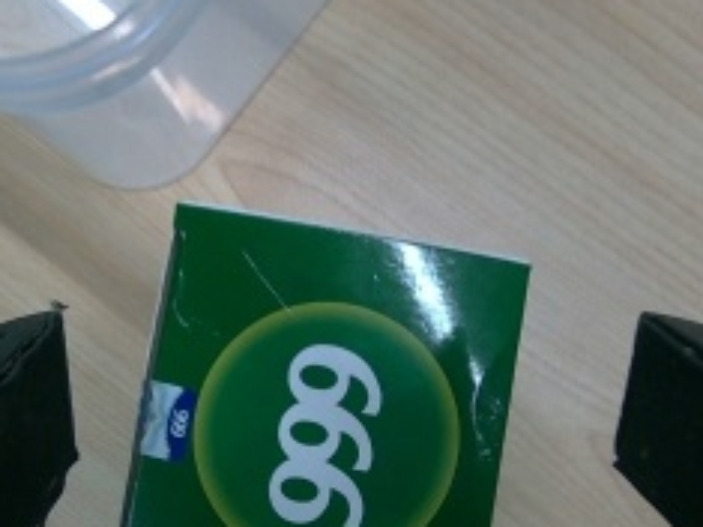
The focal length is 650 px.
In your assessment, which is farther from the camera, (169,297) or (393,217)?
(393,217)

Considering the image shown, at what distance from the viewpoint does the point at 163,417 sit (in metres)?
0.13

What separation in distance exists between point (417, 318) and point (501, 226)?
0.09 m

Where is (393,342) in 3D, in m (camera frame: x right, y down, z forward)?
(0.008, 0.016, 0.135)

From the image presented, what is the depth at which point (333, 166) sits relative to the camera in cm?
21.6

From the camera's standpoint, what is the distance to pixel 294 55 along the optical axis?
219mm

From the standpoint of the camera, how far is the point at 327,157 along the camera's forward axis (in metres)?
0.22

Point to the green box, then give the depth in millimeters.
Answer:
[327, 435], 132 millimeters

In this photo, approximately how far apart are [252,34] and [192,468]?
0.483 ft

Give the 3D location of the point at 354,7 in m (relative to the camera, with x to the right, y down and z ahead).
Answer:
(0.000, -0.085, 0.223)

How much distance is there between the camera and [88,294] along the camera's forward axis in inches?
7.93

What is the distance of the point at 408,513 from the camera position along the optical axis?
132 millimetres

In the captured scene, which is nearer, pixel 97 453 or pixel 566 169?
pixel 97 453

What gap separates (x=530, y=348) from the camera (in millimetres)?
216

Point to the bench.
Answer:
[623,121]

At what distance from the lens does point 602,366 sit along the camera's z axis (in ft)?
0.72

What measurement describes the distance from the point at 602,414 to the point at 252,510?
133 millimetres

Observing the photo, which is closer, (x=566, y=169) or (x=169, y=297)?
(x=169, y=297)

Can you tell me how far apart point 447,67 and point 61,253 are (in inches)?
5.54
